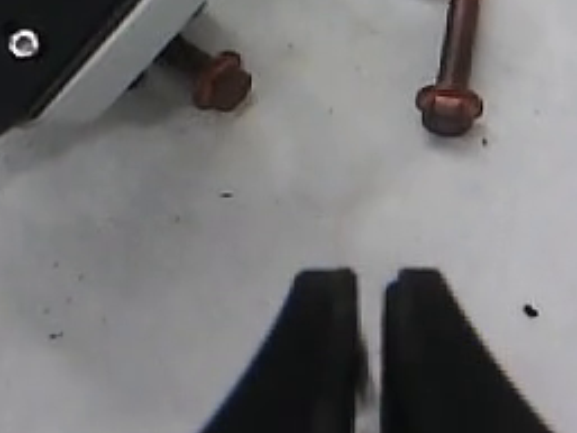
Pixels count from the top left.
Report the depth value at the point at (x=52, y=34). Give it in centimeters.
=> 19.6 cm or so.
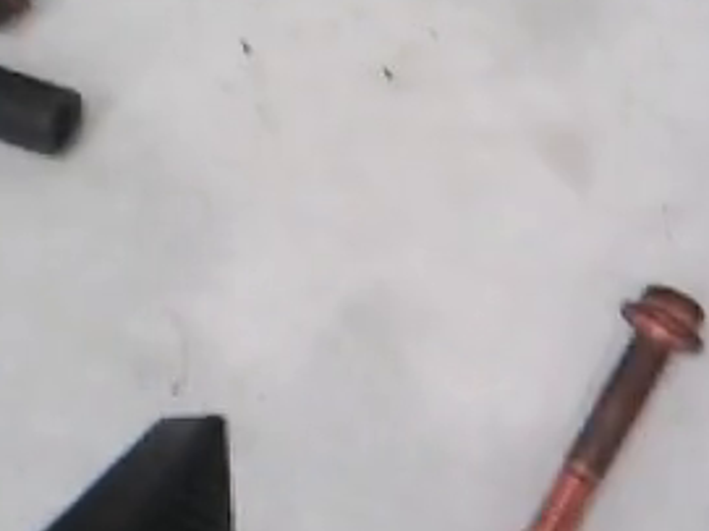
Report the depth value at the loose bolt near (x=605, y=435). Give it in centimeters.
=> 28.0 cm or so.
